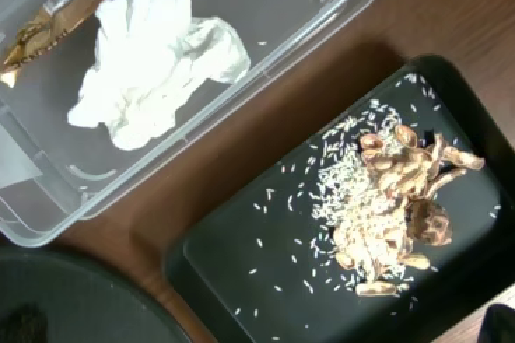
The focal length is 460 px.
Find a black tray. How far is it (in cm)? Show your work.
Location: (349, 336)
Opposite edges: (295, 150), (430, 339)
Size in pixels = sqrt((430 - 295)**2 + (339 - 150)**2) = 232 px
Actual size ~ 19.2 cm
Depth = focal length * actual size / size in pixels = 460 * 19.2 / 232 = 38.1 cm
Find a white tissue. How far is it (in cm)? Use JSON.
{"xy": [165, 49], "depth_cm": 33.2}
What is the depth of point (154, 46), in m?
0.327
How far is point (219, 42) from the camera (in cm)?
34.5
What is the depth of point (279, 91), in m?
0.377
